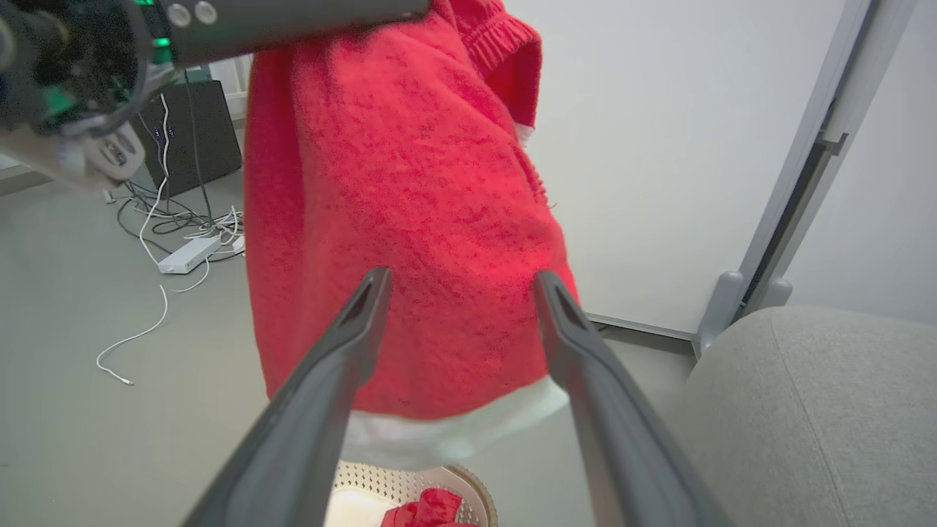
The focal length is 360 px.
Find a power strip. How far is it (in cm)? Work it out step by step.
Position in the image: (190, 255)
Edge pixels: (164, 273), (218, 237)
Apparent span = √((218 - 164)² + (273 - 237)²) = 65 px
Real span ≈ 20.8 cm
Distance = focal length · real span / apparent span = 360 · 20.8 / 65 = 115.2 cm
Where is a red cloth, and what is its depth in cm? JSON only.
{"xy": [392, 180], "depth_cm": 10.6}
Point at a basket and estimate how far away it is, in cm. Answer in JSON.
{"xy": [389, 485], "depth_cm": 50.2}
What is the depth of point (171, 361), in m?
0.781
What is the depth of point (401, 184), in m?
0.106
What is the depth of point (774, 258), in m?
0.618
